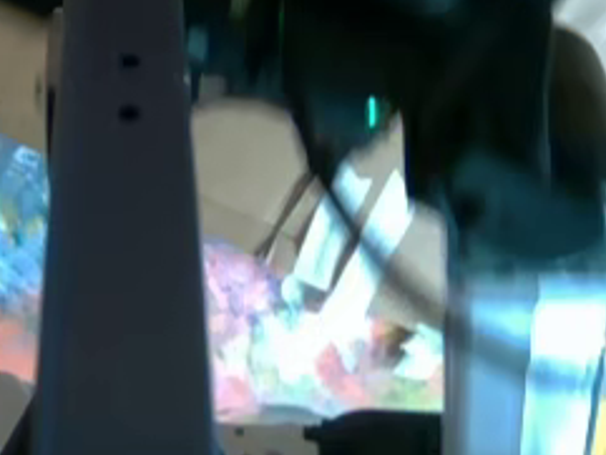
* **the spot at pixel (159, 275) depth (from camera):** 0.079 m
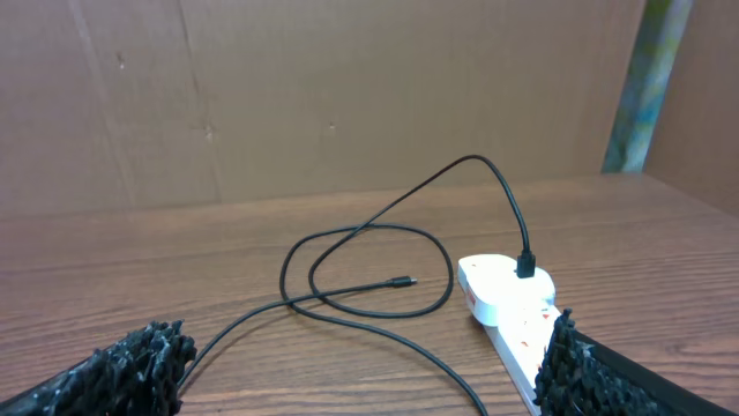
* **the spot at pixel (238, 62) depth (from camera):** 0.539 m
